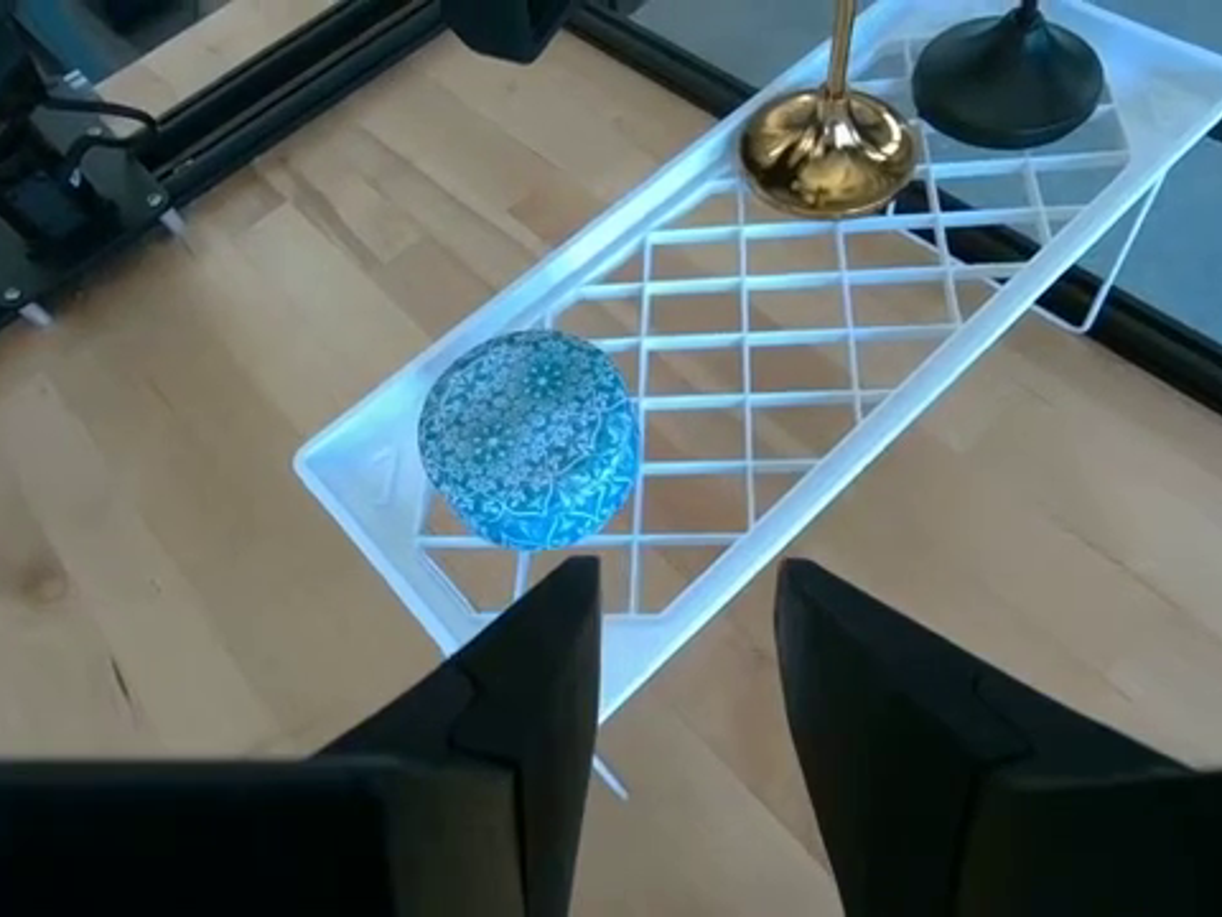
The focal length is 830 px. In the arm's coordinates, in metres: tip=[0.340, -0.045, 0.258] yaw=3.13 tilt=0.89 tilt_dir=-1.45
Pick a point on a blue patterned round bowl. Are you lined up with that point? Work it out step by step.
Blue patterned round bowl: pixel (530, 431)
Spot straight below the gripper: (757, 821)
Offset right in the image ≈ -0.051 m
Offset up in the image ≈ 0.082 m
Image right, in the arm's axes = (cos(yaw), sin(yaw)) = (cos(3.13), sin(3.13)) = (-1.000, 0.012)
Image up, in the arm's axes = (-sin(yaw), cos(yaw)) = (-0.012, -1.000)
Move = offset right · image right + offset up · image up = -0.051 · (-1.000, 0.012) + 0.082 · (-0.012, -1.000) = (0.050, -0.083) m
Target = tip + move = (0.340, -0.045) + (0.050, -0.083) = (0.390, -0.128) m
Distance to move = √(0.050² + (-0.083)²) = 0.097 m
Lined up (within 0.02 m)? 0.097 ≥ 0.02, so no
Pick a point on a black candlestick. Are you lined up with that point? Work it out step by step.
Black candlestick: pixel (1011, 72)
Spot straight below the gripper: (757, 821)
Offset right in the image ≈ 0.116 m
Offset up in the image ≈ 0.235 m
Image right, in the arm's axes = (cos(yaw), sin(yaw)) = (cos(3.13), sin(3.13)) = (-1.000, 0.012)
Image up, in the arm's axes = (-sin(yaw), cos(yaw)) = (-0.012, -1.000)
Move = offset right · image right + offset up · image up = 0.116 · (-1.000, 0.012) + 0.235 · (-0.012, -1.000) = (-0.119, -0.234) m
Target = tip + move = (0.340, -0.045) + (-0.119, -0.234) = (0.221, -0.279) m
Distance to move = √((-0.119)² + (-0.234)²) = 0.263 m
Lined up (within 0.02 m)? 0.263 ≥ 0.02, so no
